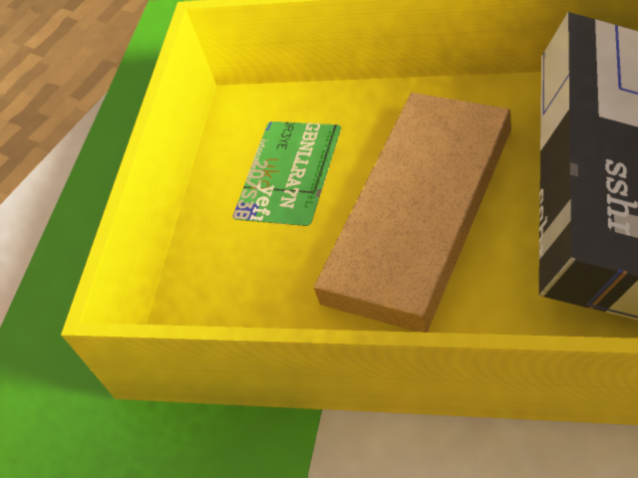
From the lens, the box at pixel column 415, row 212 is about 53.8 cm away.
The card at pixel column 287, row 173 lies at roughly 60.4 cm from the camera.
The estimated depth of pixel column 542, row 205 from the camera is 49.7 cm.
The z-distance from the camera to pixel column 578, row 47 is 52.2 cm.
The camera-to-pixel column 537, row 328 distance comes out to 50.0 cm.
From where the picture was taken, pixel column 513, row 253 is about 53.2 cm away.
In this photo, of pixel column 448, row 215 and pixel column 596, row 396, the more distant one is pixel column 448, row 215.
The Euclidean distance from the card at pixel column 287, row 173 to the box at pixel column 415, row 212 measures 10.5 cm.
